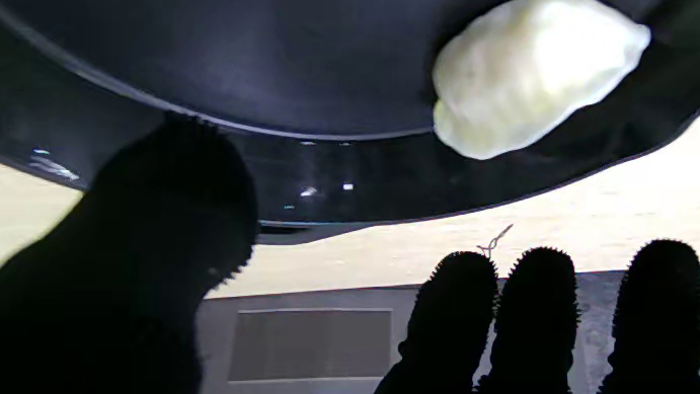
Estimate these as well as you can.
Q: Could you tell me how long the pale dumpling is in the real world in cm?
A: 6.3 cm
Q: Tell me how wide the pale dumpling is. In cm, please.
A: 3.8 cm
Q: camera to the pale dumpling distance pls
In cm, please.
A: 15.8 cm
